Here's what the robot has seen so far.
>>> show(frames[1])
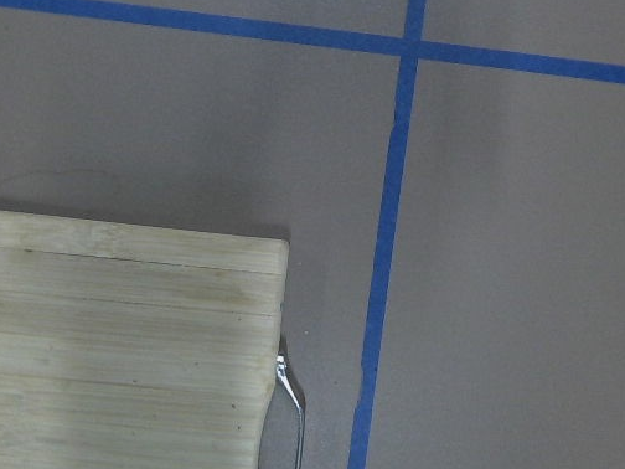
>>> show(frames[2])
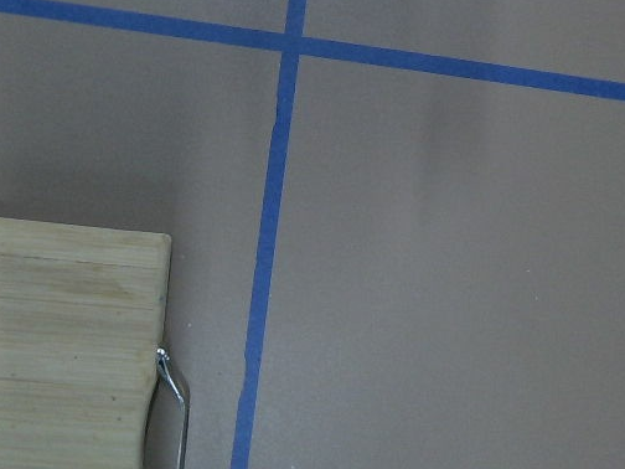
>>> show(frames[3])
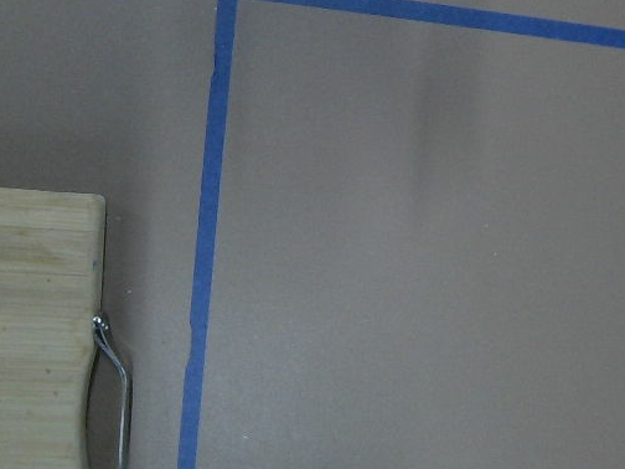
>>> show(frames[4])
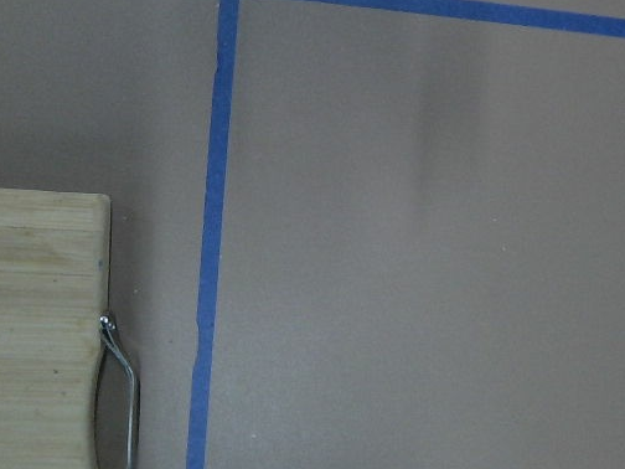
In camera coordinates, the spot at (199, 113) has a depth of 30.7 cm.
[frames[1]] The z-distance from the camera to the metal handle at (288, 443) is 33.1 cm.
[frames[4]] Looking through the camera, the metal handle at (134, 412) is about 31.5 cm away.
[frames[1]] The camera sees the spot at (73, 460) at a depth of 31.5 cm.
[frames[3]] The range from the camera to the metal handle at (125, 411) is 31.7 cm.
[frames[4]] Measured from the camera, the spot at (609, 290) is 33.9 cm away.
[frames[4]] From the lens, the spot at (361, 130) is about 31.6 cm away.
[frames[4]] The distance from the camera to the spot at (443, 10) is 31.5 cm.
